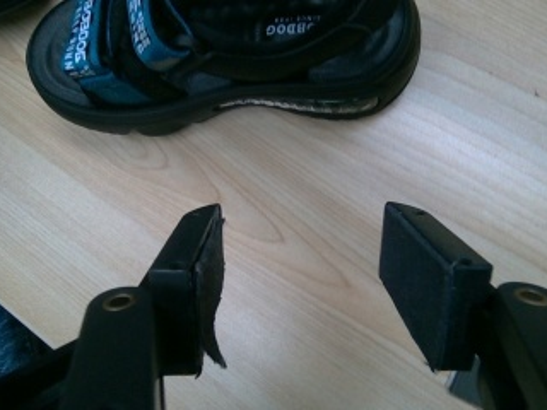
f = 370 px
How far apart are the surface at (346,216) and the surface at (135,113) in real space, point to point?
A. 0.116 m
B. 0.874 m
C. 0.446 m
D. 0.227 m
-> A.
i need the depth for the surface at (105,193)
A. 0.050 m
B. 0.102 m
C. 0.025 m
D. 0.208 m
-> D.
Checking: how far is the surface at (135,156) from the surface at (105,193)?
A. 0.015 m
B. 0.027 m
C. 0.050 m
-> B.
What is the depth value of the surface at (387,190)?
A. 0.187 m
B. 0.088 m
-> A.
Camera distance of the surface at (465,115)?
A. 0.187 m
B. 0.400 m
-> A.
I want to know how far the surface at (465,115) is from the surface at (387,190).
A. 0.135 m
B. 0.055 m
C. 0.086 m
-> B.
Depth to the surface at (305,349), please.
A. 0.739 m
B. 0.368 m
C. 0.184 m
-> C.
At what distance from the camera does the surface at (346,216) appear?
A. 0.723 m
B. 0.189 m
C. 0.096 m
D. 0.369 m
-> B.
